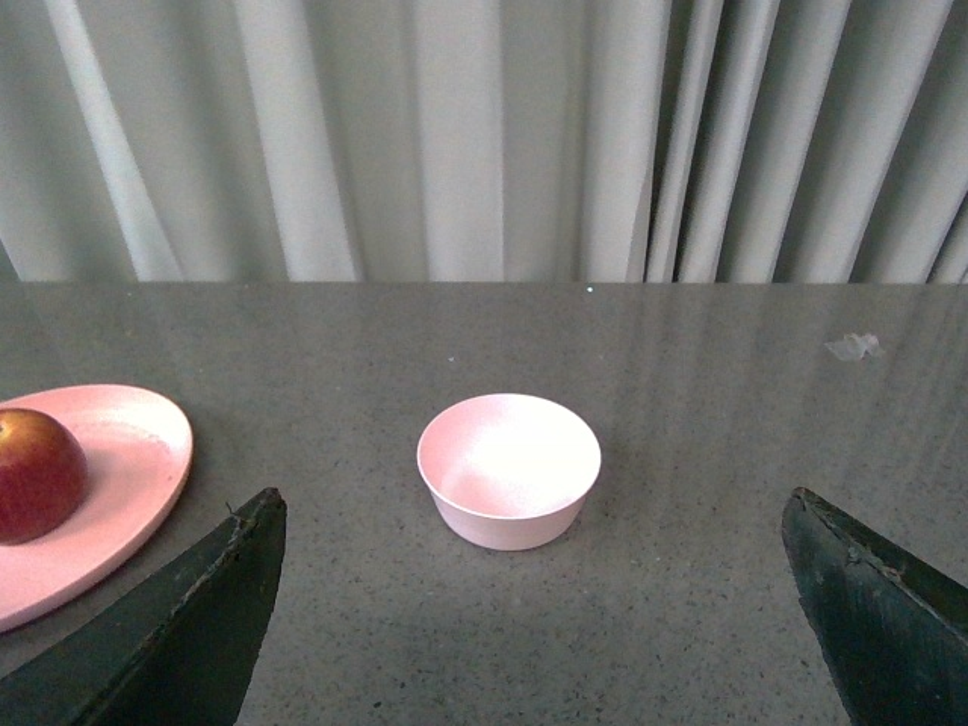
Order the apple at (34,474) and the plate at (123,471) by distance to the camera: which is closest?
apple
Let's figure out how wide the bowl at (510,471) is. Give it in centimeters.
12.2
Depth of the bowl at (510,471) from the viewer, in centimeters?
44.8
